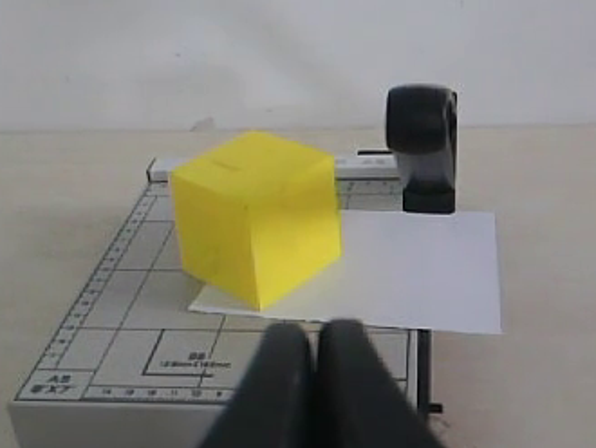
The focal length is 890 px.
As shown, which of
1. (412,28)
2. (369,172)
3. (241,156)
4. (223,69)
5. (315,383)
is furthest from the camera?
(223,69)

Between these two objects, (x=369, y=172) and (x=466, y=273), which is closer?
(x=466, y=273)

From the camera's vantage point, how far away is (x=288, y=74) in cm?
68.9

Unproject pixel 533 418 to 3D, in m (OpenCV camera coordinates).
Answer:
(0.107, 0.087, 0.411)

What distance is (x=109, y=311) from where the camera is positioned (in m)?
0.448

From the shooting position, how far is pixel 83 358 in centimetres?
41.8

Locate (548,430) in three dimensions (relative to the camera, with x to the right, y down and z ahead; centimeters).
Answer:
(11.1, 9.1, 40.4)

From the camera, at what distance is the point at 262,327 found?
0.425 m

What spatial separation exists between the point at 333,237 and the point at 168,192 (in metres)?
0.136

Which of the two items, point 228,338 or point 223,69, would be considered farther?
point 223,69

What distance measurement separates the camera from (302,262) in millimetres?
448

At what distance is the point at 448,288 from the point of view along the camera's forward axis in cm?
43.5

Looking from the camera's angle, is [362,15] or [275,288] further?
[362,15]

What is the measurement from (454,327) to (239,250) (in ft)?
0.348

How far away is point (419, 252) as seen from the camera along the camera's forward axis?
466mm

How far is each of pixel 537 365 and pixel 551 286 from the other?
0.068 m

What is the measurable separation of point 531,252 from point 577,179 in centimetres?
9.7

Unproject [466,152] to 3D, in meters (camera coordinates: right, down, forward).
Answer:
(0.124, -0.052, 0.646)

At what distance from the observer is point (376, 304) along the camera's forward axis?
0.430 meters

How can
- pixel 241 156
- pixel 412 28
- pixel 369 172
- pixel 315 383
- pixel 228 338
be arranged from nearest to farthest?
pixel 315 383 < pixel 228 338 < pixel 241 156 < pixel 369 172 < pixel 412 28

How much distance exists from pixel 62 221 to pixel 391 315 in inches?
11.07

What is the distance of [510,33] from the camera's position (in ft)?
2.106

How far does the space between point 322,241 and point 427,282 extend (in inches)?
2.22
